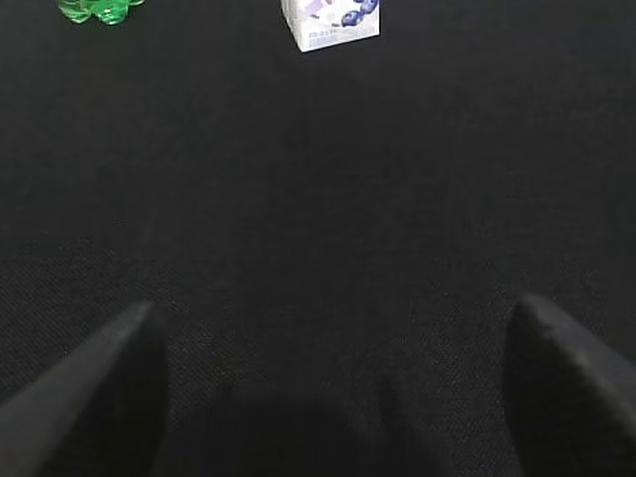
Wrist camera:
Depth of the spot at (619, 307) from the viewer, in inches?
10.8 inches
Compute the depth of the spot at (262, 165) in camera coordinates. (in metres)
0.329 metres
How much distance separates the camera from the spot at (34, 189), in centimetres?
32.6 centimetres
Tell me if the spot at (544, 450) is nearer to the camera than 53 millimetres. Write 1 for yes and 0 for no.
0
